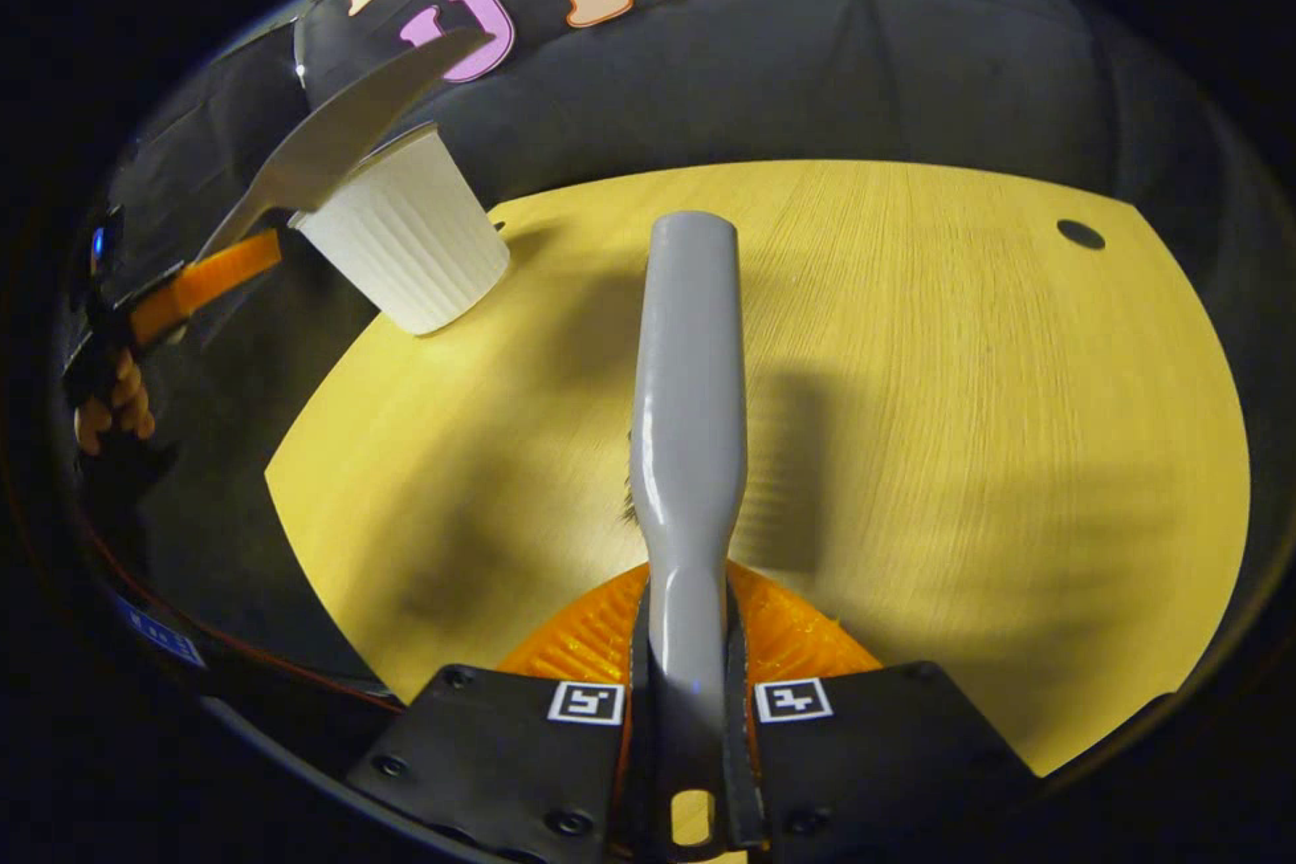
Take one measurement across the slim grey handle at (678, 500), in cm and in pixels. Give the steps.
Physical span ≈ 2.5 cm
Endpoints: (635, 500), (740, 500)
Apparent span = 740 − 635 = 105 px
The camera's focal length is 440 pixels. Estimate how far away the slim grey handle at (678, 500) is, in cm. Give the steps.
Distance from the camera = focal length × physical span / apparent span = 440 × 2.5 / 105 = 10.5 cm
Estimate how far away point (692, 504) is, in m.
0.100
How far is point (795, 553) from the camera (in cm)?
16.1
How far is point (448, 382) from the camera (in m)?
0.297
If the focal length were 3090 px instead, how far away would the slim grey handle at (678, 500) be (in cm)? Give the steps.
Distance from the camera = focal length × physical span / apparent span = 3090 × 2.5 / 105 = 73.6 cm
